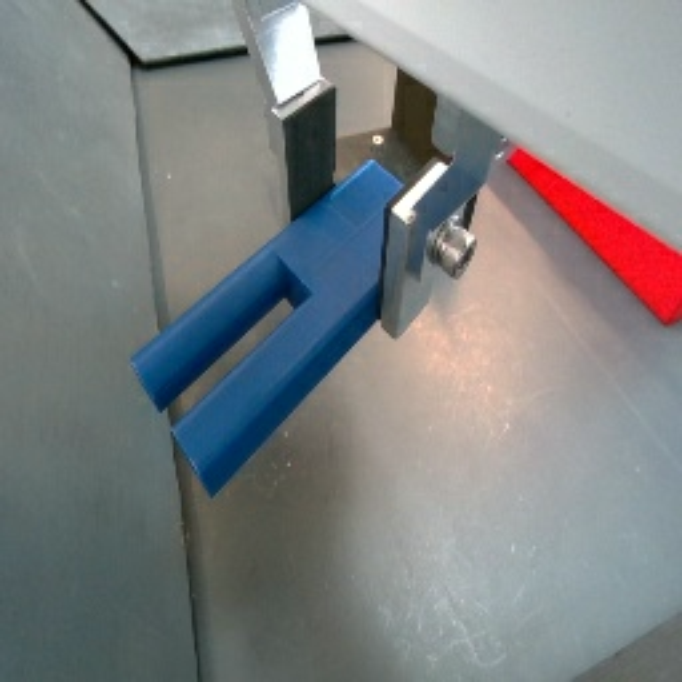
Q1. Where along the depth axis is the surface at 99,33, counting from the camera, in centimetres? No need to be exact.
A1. About 41 cm

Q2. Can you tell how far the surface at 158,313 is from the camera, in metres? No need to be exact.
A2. About 0.26 m

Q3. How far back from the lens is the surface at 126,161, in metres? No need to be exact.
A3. About 0.32 m

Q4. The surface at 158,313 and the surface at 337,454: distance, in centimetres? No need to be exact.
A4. About 14 cm

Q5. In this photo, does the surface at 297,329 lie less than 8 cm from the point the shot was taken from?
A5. No

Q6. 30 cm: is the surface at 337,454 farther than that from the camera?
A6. No

